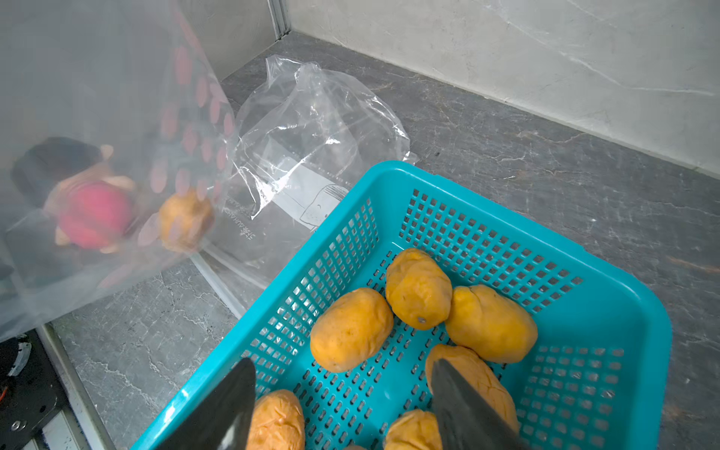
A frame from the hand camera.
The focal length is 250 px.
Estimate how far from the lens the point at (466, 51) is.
The camera is 47.2 cm from the point at (466, 51).
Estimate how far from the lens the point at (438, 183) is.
The camera is 26.0 cm from the point at (438, 183).
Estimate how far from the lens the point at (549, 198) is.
The camera is 35.9 cm from the point at (549, 198).
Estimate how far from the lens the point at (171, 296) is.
The camera is 33.4 cm from the point at (171, 296).
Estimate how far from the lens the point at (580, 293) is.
The camera is 22.0 cm from the point at (580, 293).
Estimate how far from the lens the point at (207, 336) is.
The camera is 30.6 cm from the point at (207, 336).
